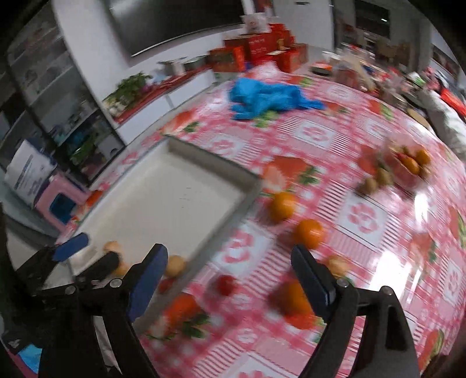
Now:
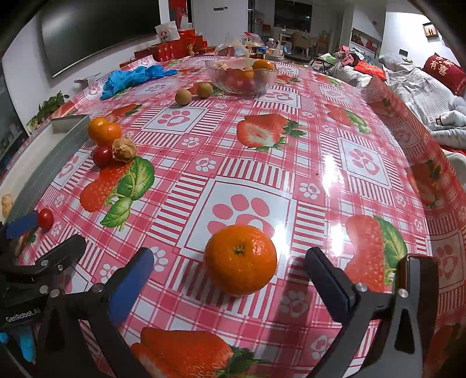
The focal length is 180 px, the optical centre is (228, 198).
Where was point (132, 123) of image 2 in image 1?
[318, 206]
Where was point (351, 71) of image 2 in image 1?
[437, 100]
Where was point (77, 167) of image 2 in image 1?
[259, 258]
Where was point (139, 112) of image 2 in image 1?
[318, 184]
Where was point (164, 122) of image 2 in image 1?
[356, 223]
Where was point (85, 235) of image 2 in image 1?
[295, 349]
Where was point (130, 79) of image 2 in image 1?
[275, 103]
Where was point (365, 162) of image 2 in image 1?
out of view
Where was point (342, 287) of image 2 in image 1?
on the gripper
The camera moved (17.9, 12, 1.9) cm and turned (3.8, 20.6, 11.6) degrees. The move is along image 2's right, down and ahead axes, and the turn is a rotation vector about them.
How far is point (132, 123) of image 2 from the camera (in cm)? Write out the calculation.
In image 1: (318, 206)
Lens distortion: too large to triangulate
Depth by eye: about 21.9 cm
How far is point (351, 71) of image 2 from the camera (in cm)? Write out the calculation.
In image 1: (437, 100)
Lens distortion: too large to triangulate
Depth by eye: about 126.0 cm
